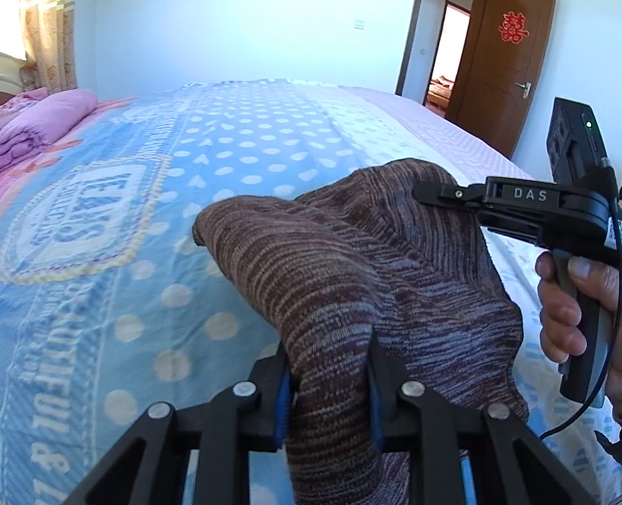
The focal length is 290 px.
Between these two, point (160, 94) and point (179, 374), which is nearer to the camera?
point (179, 374)

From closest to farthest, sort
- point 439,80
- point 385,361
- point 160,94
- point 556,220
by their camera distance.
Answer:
point 385,361
point 556,220
point 160,94
point 439,80

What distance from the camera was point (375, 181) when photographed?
0.205 meters

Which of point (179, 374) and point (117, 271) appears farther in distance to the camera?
point (117, 271)

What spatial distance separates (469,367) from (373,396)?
0.104 m

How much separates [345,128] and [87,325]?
641mm

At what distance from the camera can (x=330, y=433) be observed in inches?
3.17

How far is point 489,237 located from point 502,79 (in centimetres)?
246.6

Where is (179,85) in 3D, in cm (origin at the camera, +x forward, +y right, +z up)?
(167.1, -97.3, 121.7)

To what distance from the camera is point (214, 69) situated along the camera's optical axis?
1.683 metres

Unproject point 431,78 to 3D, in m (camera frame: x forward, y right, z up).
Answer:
(3.427, 1.744, 2.616)

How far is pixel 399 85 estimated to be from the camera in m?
2.149

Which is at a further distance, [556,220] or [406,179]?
[406,179]

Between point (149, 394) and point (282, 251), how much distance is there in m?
0.159

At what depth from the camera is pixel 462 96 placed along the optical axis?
7.380ft

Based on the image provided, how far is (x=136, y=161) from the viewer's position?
0.439 metres

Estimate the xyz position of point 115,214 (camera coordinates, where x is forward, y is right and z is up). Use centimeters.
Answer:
(32.9, -27.1, 5.5)

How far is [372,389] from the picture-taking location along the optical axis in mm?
79

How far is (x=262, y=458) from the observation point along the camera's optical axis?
0.150m

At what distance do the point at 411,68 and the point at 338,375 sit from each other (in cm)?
432.1

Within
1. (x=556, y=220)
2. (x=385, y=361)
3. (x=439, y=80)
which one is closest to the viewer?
(x=385, y=361)

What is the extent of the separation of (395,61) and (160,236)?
243.5 centimetres

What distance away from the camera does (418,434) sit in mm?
58
